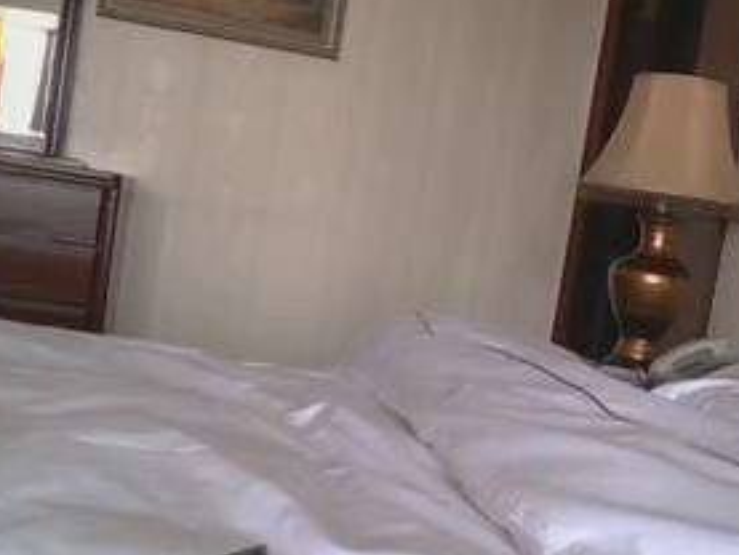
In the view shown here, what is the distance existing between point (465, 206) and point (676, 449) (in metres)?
3.029

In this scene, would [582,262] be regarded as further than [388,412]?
Yes

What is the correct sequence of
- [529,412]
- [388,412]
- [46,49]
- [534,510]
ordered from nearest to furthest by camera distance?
[534,510], [529,412], [388,412], [46,49]

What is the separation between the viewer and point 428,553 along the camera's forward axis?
2.449ft

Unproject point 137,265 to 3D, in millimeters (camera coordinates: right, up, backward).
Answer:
(-783, 37, -3665)

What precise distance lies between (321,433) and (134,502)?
0.415 m

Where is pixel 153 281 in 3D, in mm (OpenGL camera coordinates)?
(-732, -18, -3677)

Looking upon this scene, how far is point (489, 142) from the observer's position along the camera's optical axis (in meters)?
3.808

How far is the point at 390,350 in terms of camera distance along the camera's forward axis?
1607 millimetres

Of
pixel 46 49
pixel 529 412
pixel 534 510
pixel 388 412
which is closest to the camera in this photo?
pixel 534 510

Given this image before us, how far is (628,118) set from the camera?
8.376ft

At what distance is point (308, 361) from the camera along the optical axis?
3.782 m

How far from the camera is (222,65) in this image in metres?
3.653

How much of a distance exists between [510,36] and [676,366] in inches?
73.93

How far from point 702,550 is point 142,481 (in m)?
0.461

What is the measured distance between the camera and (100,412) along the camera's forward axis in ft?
3.596

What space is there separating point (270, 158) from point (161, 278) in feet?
1.836

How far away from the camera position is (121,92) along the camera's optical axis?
3.611m

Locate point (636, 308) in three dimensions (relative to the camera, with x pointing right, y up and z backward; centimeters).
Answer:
(65.8, -7.6, -252.8)

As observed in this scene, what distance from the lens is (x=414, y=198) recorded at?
3.788m

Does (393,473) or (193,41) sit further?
(193,41)

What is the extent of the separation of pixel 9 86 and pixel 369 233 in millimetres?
1274

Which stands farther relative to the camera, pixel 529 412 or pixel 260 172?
pixel 260 172
